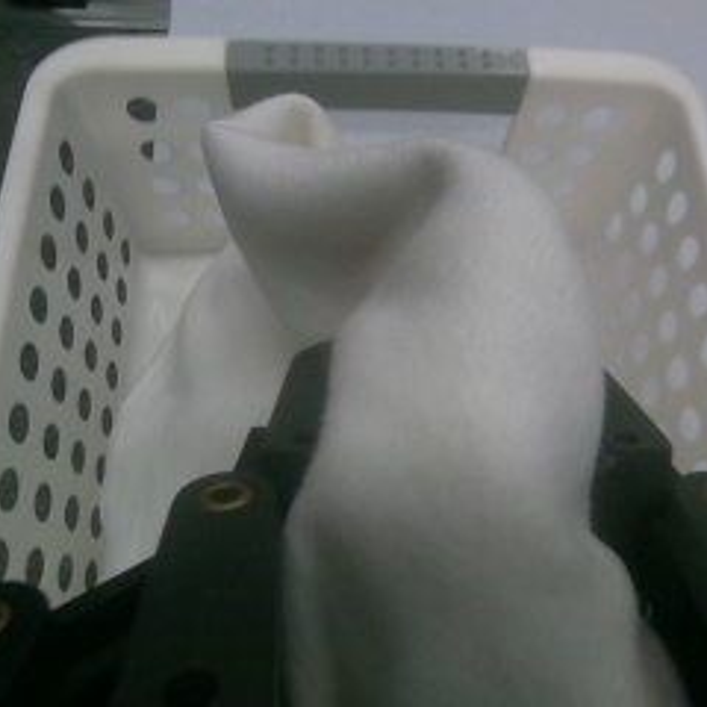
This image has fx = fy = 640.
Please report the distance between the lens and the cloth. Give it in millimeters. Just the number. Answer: 76
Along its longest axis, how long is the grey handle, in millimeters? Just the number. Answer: 78
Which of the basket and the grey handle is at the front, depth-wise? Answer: basket
